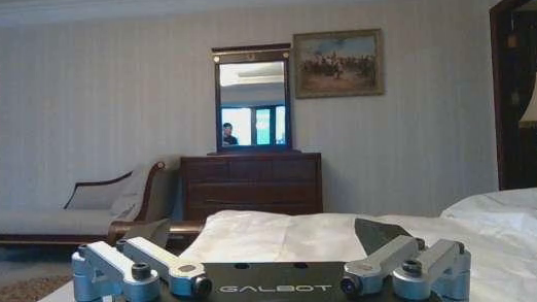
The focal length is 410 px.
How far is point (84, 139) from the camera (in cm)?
394.3
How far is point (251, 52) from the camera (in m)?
3.72
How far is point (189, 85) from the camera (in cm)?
384.8
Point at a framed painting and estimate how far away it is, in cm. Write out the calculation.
Position in the image: (336, 62)
Edges: (295, 65), (381, 61)
Span in pixels = sqrt((381 - 295)**2 + (65 - 61)**2) = 86 px
Actual span ~ 77.5 cm
Distance = focal length * actual span / span in pixels = 410 * 77.5 / 86 = 369.5 cm
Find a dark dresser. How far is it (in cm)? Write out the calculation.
Position in the image: (277, 182)
Edges: (184, 188), (321, 181)
Span in pixels = sqrt((321 - 184)**2 + (188 - 181)**2) = 137 px
Actual span ~ 111.3 cm
Distance = focal length * actual span / span in pixels = 410 * 111.3 / 137 = 333.1 cm
